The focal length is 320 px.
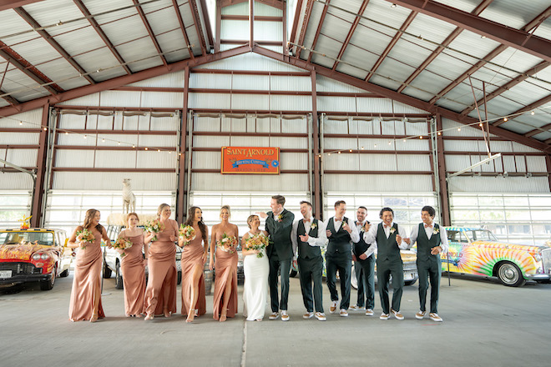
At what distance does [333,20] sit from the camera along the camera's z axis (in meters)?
13.3

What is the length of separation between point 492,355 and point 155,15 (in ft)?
47.6

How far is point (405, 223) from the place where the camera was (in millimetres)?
15438

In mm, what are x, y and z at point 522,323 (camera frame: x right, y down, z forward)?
(3503, 1986, 4598)

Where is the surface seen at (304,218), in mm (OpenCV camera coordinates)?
(434, 534, 4875)

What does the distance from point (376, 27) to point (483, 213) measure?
10.2 m

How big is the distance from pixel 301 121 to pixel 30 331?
13.4 metres

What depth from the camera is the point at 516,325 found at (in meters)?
4.46

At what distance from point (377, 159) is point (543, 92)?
266 inches

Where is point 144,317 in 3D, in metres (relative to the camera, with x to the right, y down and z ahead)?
(-1.99, 2.04, 4.92)

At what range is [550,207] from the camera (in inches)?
621

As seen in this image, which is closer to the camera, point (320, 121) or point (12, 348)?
point (12, 348)

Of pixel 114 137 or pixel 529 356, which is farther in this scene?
pixel 114 137

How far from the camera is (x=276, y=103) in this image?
15930 mm

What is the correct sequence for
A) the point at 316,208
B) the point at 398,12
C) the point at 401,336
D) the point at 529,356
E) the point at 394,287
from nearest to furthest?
the point at 529,356 → the point at 401,336 → the point at 394,287 → the point at 398,12 → the point at 316,208

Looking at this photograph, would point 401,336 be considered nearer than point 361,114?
Yes

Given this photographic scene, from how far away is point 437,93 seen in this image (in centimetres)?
1529

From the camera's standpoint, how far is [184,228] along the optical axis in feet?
15.5

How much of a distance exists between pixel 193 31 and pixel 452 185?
14.2 metres

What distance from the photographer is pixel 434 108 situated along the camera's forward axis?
1619 cm

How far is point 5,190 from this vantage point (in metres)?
14.4

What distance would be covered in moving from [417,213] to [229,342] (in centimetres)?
1397

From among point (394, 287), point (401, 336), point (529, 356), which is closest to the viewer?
point (529, 356)
